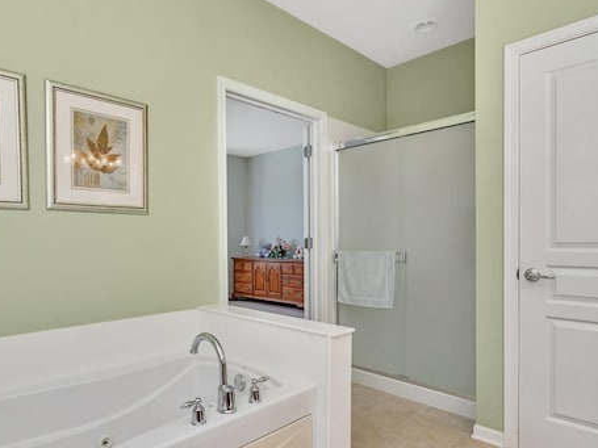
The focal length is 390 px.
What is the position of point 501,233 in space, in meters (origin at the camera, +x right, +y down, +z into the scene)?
(1.07, 0.05, 2.14)

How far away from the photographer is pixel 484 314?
219 cm

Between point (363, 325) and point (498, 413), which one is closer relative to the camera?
point (498, 413)

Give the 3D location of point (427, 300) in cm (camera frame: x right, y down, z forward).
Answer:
(89, 53, 275)

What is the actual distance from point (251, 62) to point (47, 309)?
73.2 inches

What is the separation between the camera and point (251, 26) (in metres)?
2.58

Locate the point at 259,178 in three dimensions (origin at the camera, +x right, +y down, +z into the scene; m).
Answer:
(-0.73, -0.82, 7.18)

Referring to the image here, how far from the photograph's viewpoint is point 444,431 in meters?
2.26

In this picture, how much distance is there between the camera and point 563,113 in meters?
1.96

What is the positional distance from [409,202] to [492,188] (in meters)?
0.73

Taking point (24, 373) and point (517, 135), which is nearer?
point (24, 373)

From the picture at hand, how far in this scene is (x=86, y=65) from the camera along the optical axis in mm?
1822

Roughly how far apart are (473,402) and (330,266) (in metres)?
1.34

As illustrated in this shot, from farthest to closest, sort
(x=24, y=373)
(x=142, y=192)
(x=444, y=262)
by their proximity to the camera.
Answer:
(x=444, y=262) > (x=142, y=192) > (x=24, y=373)

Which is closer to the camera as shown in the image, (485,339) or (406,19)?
(485,339)

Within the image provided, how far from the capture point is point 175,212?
214 centimetres

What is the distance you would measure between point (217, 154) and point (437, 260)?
5.31ft

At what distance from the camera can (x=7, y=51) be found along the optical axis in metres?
1.59

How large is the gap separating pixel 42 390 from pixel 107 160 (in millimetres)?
1053

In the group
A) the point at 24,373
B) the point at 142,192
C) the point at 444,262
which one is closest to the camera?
the point at 24,373

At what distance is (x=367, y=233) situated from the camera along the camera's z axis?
3.07 m

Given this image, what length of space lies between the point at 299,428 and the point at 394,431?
3.26ft

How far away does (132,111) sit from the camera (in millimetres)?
1971
